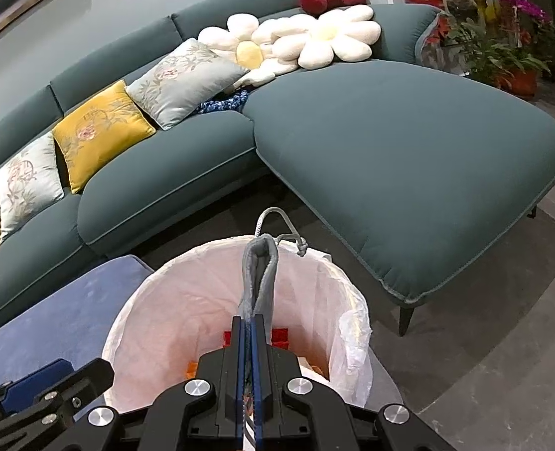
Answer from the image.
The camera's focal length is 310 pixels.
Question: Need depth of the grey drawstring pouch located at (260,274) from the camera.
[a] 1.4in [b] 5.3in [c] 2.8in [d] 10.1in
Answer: [b]

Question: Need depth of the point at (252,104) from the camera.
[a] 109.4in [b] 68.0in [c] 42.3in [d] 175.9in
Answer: [c]

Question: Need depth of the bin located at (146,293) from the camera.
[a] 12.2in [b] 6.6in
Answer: [a]

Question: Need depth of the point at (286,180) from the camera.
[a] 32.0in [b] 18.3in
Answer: [a]

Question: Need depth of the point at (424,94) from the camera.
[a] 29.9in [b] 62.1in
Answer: [a]

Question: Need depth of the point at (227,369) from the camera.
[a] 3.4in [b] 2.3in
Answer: [a]

